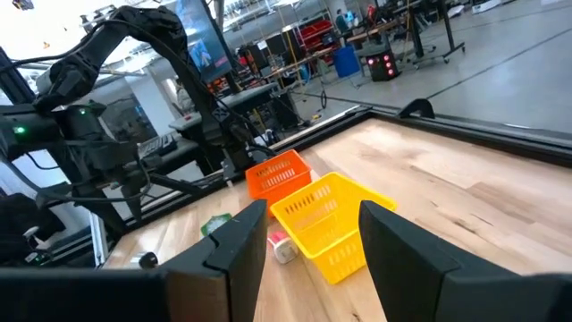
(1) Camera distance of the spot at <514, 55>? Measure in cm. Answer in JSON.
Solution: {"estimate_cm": 338.4}
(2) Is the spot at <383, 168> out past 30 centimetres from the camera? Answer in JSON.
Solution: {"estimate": true}
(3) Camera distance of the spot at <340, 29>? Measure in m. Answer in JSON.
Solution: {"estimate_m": 4.336}
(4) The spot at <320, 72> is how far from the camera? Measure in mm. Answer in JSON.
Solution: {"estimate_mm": 4401}
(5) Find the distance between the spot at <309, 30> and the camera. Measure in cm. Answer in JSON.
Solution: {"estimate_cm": 426.6}
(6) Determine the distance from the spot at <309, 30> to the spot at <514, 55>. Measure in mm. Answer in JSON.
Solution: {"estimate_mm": 2584}
